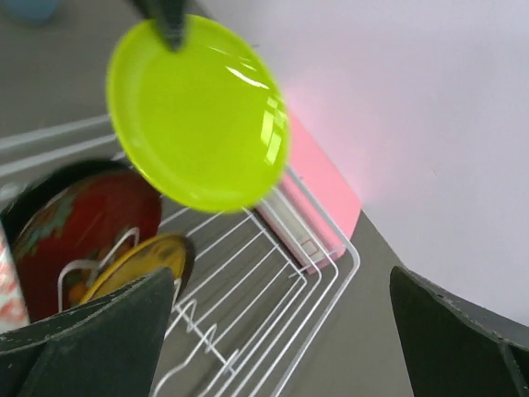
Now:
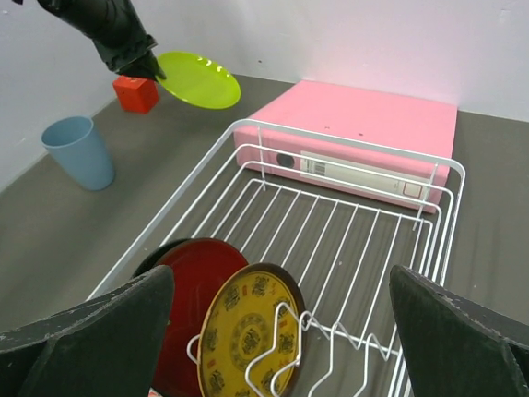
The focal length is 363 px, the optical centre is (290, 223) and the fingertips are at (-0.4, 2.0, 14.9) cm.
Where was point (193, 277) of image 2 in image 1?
[112, 205]
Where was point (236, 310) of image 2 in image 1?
[137, 263]
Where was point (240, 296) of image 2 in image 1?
[149, 253]
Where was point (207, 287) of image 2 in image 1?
[116, 223]
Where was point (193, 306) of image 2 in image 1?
[92, 231]
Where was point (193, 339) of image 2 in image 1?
[72, 264]
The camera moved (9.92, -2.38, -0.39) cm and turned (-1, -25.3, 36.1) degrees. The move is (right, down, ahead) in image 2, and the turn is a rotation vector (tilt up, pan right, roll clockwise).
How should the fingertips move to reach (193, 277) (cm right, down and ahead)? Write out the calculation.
In image 1: (112, 205)
Lens distortion: small
Without the rotation = (112, 205) rotated by (1, 25.3, -36.1) degrees = (294, 252)
Disparity in x = 294 − 193 = 101 px
Pixels from centre = 294 − 290 = 4 px
Depth = (focal length × move right − pixels from centre × move ahead) / disparity = (363 × 9.92 − 4 × (-0.39)) / 101 = (3600.96 − (-1.56)) / 101 = 3602.52 / 101 = 35.7 cm
Right of the camera = (x − centre x) × depth / focal length = (193 − 290) × 35.7 / 363 = -9.5 cm
Down from the camera = (y − centre y) × depth / focal length = (277 − 223) × 35.7 / 363 = 5.3 cm
From the fingertips = (right, down, depth) − fingertips = (-9.5, 5.3, 35.7) − (-0.4, 2.0, 14.9) = (-9.1, 3.3, 20.8) cm
Between the fingers? no
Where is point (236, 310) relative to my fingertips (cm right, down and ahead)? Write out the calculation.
In image 1: (137, 263)
Lens distortion: small
Without the rotation = (137, 263) rotated by (1, 25.3, -36.1) degrees = (343, 284)
Disparity in x = 343 − 236 = 107 px
Pixels from centre = 343 − 290 = 53 px
Depth = (focal length × move right − pixels from centre × move ahead) / disparity = (363 × 9.92 − 53 × (-0.39)) / 107 = (3600.96 − (-20.67)) / 107 = 3621.63 / 107 = 33.8 cm
Right of the camera = (x − centre x) × depth / focal length = (236 − 290) × 33.8 / 363 = -5.0 cm
Down from the camera = (y − centre y) × depth / focal length = (310 − 223) × 33.8 / 363 = 8.1 cm
From the fingertips = (right, down, depth) − fingertips = (-5.0, 8.1, 33.8) − (-0.4, 2.0, 14.9) = (-4.6, 6.1, 18.9) cm
Between the fingers? no
